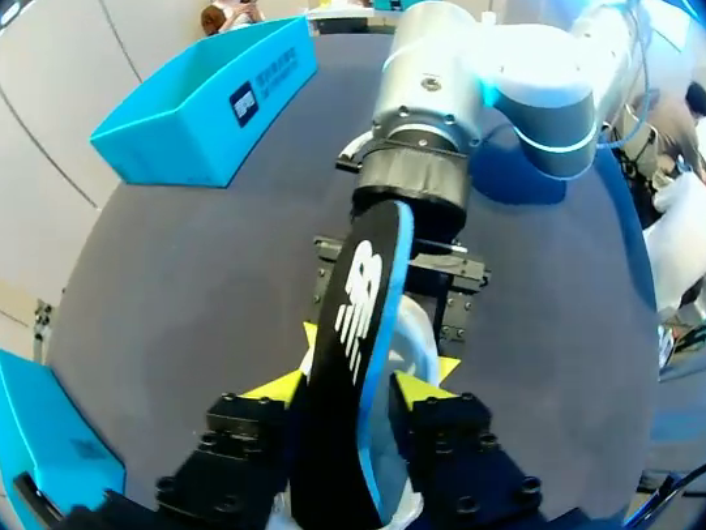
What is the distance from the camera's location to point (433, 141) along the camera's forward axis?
0.575ft

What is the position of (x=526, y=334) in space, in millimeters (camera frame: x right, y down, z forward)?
(169, 68, 225)

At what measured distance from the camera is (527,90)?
0.154 metres

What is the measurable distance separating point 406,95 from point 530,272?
215 millimetres

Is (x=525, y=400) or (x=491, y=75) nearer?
(x=491, y=75)

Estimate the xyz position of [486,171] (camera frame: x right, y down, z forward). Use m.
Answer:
(0.174, -0.122, 0.317)

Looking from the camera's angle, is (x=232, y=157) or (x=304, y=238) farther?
(x=232, y=157)

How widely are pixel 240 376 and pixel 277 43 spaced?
18.92 inches

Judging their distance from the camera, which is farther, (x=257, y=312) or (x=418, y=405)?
(x=257, y=312)

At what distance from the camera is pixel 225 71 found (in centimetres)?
26.0

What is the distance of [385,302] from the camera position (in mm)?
88

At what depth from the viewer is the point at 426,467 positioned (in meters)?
0.060

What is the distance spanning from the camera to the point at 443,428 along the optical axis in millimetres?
72

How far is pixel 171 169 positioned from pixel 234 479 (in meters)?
0.412

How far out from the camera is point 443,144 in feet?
0.577

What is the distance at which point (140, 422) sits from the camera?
21.1 centimetres

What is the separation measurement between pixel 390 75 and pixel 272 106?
0.904 feet
